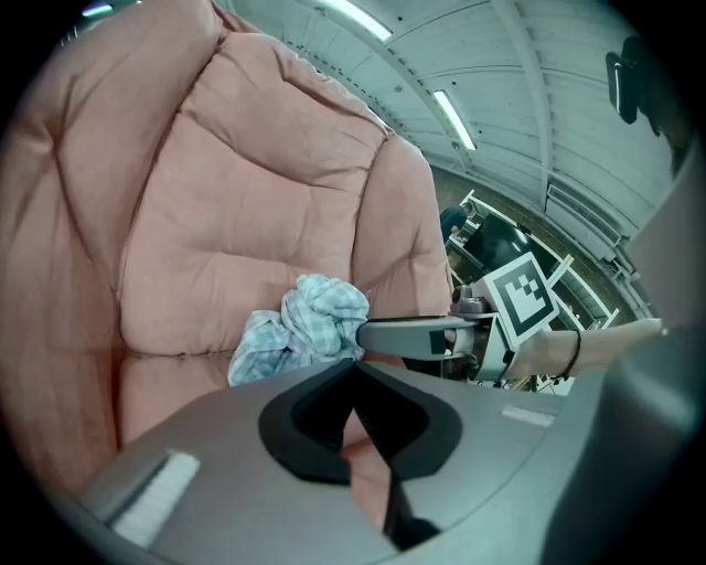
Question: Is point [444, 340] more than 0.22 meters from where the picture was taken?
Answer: Nope.

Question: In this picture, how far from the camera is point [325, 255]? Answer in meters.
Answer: 0.290 meters from the camera.

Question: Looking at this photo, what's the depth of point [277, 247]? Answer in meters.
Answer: Approximately 0.248 meters.

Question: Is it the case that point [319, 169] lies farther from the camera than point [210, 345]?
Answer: Yep.

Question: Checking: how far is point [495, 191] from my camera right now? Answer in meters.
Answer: I'd say 2.670 meters.

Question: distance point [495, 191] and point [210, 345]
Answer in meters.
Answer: Somewhere around 4.587 meters.

